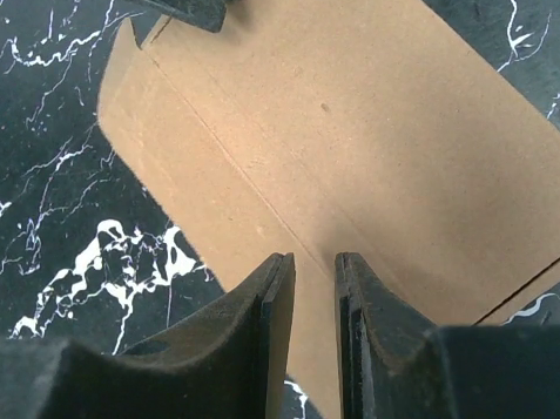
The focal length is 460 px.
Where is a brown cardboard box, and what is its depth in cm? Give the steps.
Pixel: (318, 129)
Opposite edges: (207, 262), (471, 49)
Size in pixels = √((471 − 207)² + (262 − 49)²) = 339 px
Physical size ≈ 13.2 cm
Distance from the camera = focal length × physical size / size in pixels = 460 × 13.2 / 339 = 17.9 cm
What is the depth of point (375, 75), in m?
0.16
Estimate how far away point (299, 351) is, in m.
0.18
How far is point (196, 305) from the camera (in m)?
0.26
